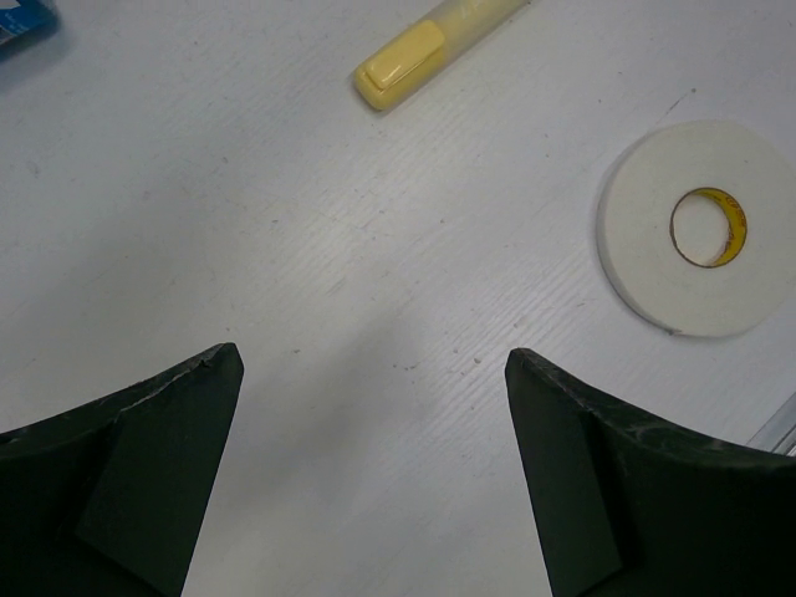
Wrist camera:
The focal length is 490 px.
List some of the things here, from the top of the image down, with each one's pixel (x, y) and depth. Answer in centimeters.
- yellow highlighter: [403, 65], 22.7 cm
- white tape roll: [728, 163], 24.8 cm

